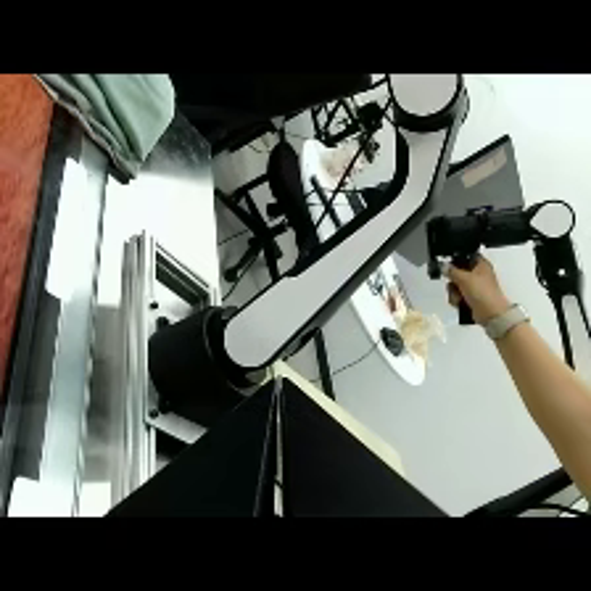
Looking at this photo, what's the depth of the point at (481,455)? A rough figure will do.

273 cm

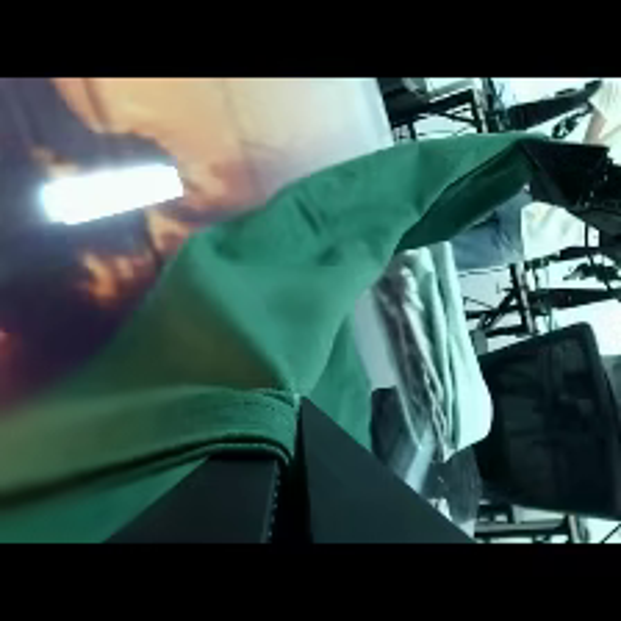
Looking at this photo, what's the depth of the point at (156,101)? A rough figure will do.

53 cm

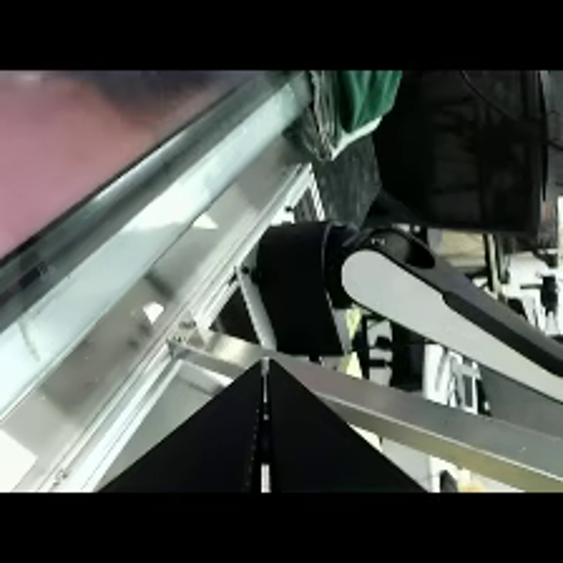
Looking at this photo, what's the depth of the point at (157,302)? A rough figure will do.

50 cm

